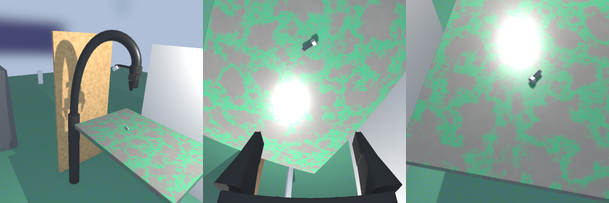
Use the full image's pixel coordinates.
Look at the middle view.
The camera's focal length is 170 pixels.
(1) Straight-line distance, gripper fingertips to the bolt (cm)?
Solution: roughly 27.4 centimetres
